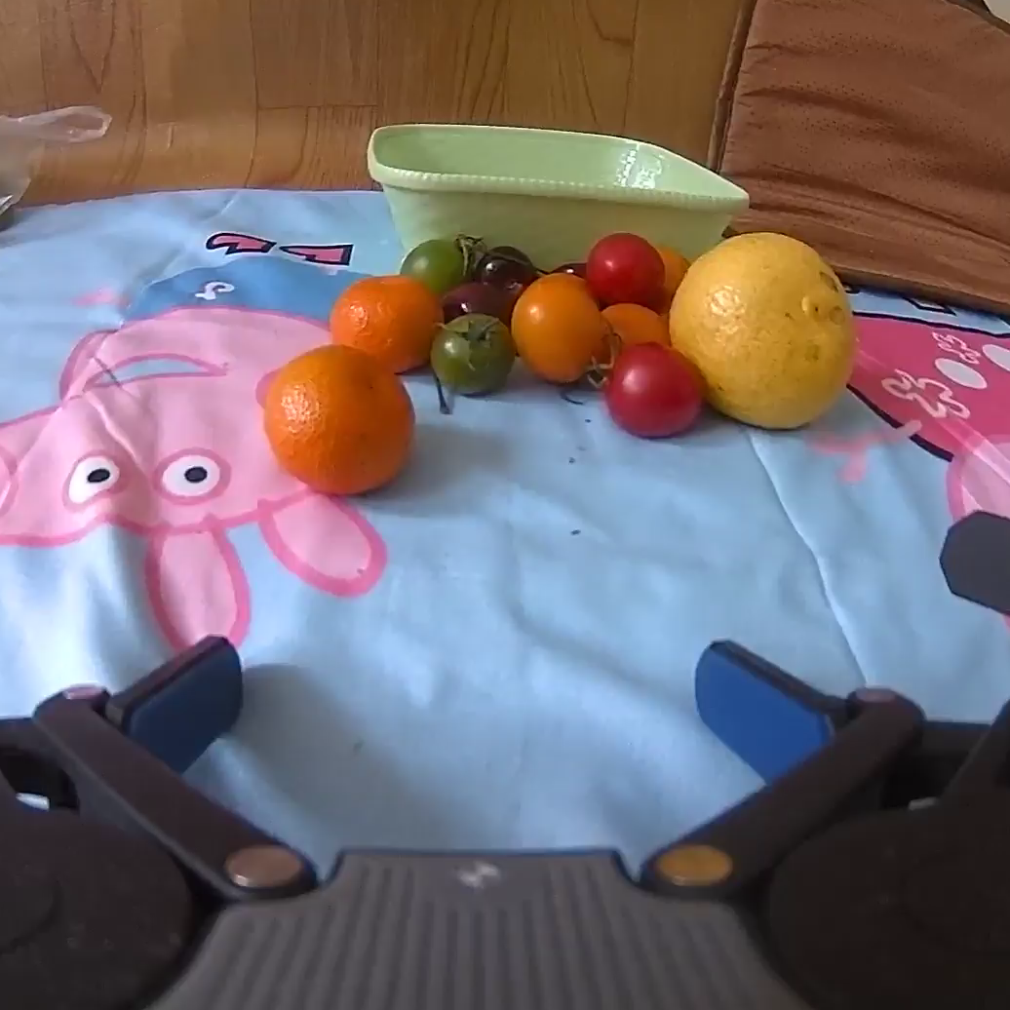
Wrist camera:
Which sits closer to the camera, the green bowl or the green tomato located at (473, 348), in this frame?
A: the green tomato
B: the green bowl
A: the green tomato
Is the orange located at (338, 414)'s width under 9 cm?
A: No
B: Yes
B: Yes
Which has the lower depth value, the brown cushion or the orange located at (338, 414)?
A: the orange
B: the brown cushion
A: the orange
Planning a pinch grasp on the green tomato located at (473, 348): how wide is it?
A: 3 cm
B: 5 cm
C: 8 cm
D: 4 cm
A: 3 cm
